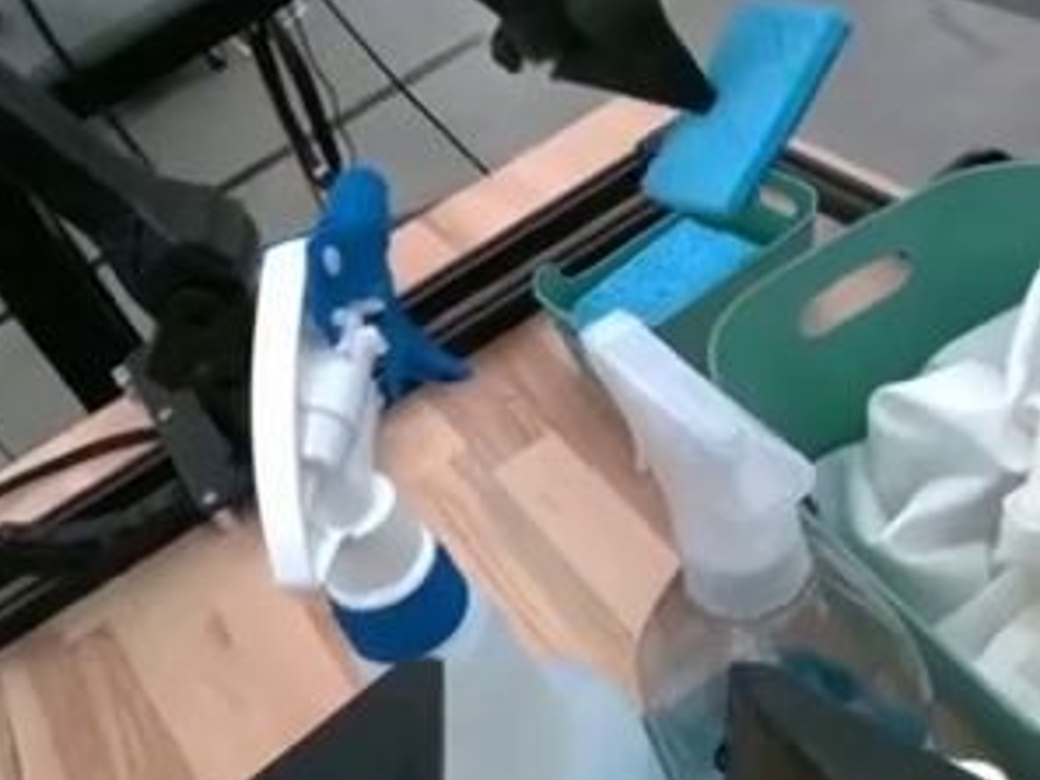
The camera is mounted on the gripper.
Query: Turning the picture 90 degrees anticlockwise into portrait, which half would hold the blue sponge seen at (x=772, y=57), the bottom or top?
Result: top
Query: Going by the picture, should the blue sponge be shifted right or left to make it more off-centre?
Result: right
